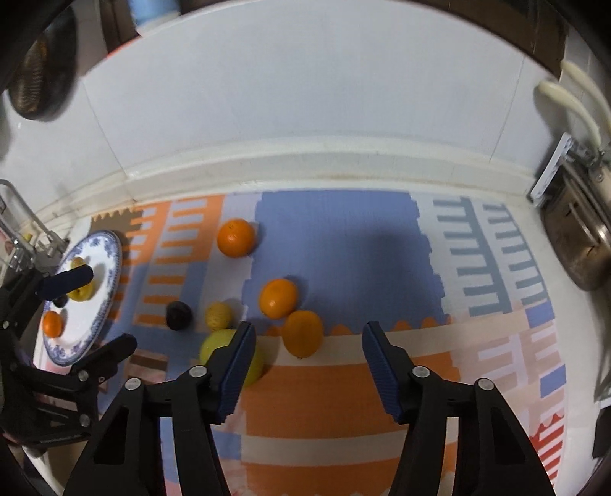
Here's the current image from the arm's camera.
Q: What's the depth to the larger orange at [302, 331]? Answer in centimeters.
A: 16.7 cm
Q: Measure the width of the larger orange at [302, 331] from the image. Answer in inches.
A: 1.2 in
